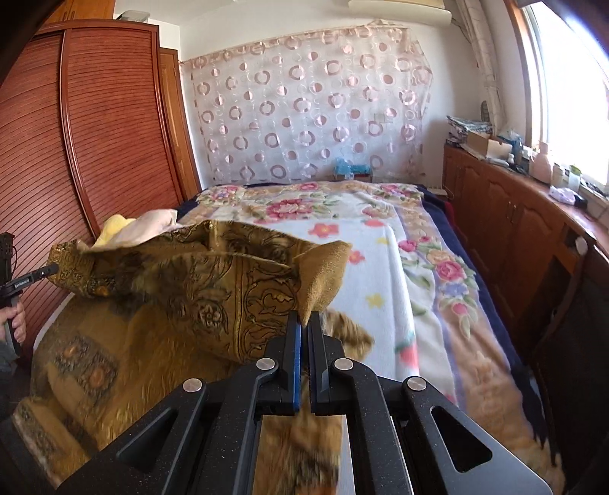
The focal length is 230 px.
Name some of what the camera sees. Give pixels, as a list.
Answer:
- wooden wardrobe (95,133)
- bed (381,236)
- wooden cabinet (514,213)

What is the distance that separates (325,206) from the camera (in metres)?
1.152

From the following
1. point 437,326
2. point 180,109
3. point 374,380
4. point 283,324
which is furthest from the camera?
point 180,109

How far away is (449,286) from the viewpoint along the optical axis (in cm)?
60.6

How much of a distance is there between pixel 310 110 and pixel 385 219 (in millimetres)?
1339

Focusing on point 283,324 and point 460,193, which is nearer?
point 283,324

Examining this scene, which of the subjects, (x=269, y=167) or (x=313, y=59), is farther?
(x=269, y=167)

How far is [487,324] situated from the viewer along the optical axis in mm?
455

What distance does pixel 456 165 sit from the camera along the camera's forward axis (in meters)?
1.492

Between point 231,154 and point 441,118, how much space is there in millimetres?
1976

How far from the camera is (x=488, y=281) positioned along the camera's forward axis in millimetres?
1127

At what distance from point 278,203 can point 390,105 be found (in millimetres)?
1324

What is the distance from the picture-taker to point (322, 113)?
1715 mm

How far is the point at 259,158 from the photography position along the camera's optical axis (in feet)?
6.653

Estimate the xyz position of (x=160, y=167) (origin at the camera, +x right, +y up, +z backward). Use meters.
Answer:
(-0.862, 0.541, -1.130)

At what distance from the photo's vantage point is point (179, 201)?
4.430 ft

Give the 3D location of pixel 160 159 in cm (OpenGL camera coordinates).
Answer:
(-86.5, 59.2, -111.5)

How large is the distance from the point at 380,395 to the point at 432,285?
2.179 ft
